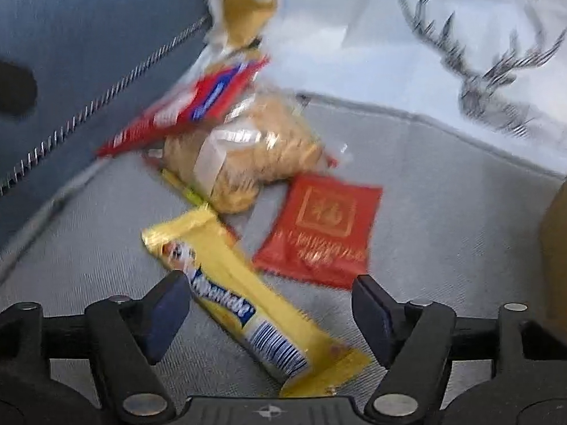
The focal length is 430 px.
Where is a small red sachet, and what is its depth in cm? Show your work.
Pixel: (324, 227)
Opposite edges: (275, 220), (369, 240)
Size in pixels = sqrt((369 - 275)^2 + (240 - 220)^2) = 96 px
Real size ≈ 5.0 cm
Distance = focal length * real size / size in pixels = 430 * 5.0 / 96 = 22.4 cm
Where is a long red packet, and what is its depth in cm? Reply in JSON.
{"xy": [190, 104], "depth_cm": 23.2}
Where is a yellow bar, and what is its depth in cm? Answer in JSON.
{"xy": [241, 295], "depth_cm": 17.5}
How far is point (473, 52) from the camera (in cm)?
38.8
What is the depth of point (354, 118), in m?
0.30
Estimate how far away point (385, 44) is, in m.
0.41
